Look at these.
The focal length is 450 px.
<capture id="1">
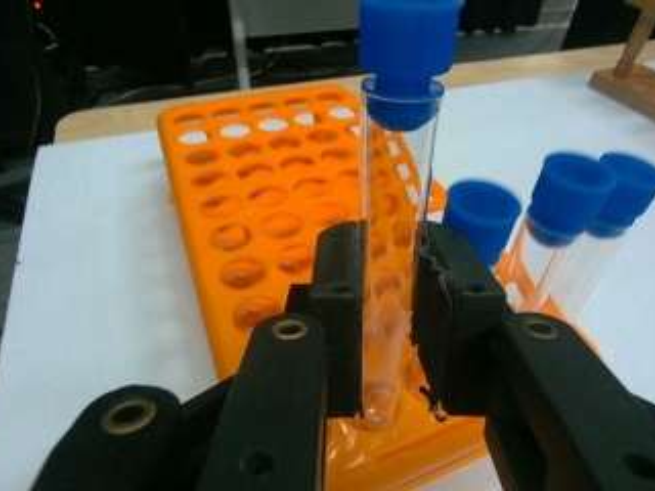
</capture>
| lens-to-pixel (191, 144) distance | 10 inches |
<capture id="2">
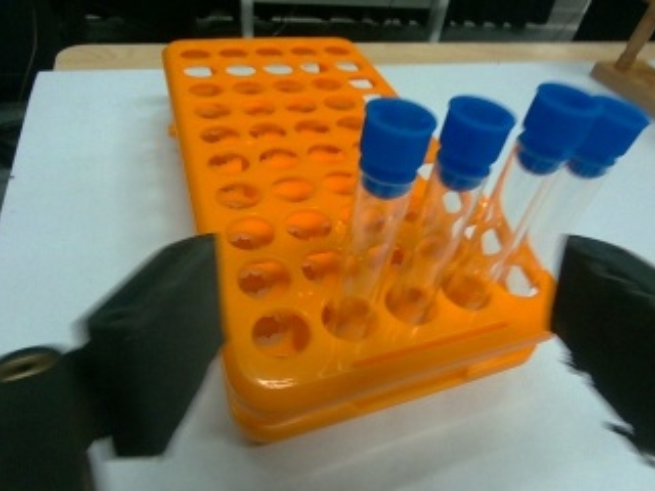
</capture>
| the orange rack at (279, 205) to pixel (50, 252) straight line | 5 inches |
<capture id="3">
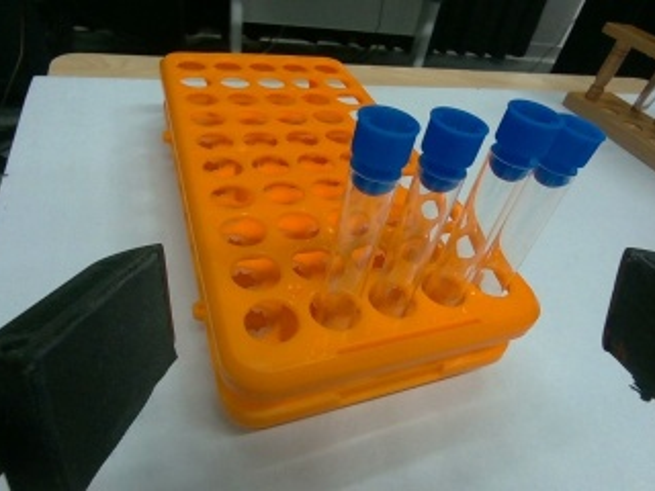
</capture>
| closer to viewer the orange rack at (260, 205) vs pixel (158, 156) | the orange rack at (260, 205) |
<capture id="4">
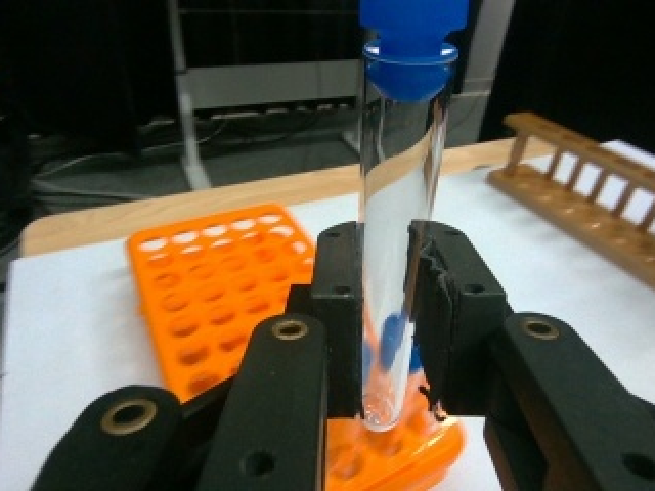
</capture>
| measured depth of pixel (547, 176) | 20 inches |
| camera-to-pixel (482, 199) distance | 20 inches |
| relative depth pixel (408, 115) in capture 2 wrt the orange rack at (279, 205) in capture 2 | -3 inches |
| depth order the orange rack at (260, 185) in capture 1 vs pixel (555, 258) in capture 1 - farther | the orange rack at (260, 185) in capture 1 |
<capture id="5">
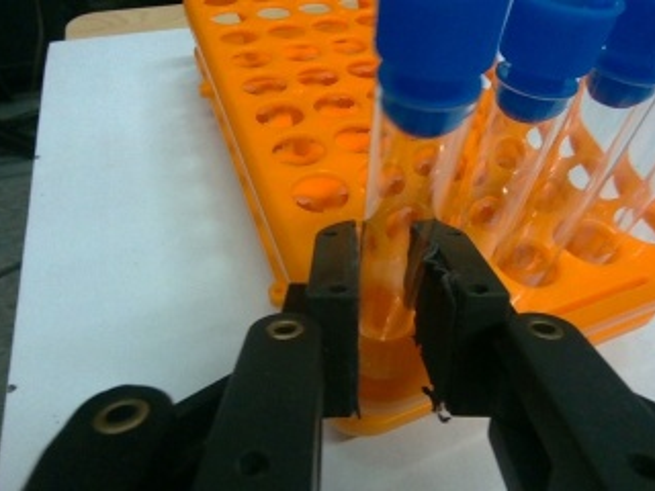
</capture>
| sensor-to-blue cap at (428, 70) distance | 2 inches |
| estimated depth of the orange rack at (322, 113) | 7 inches |
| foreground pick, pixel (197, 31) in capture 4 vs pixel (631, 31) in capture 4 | pixel (631, 31) in capture 4 |
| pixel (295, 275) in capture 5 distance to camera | 4 inches |
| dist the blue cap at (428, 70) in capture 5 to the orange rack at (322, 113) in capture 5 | 5 inches |
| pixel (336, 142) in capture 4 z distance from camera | 84 inches |
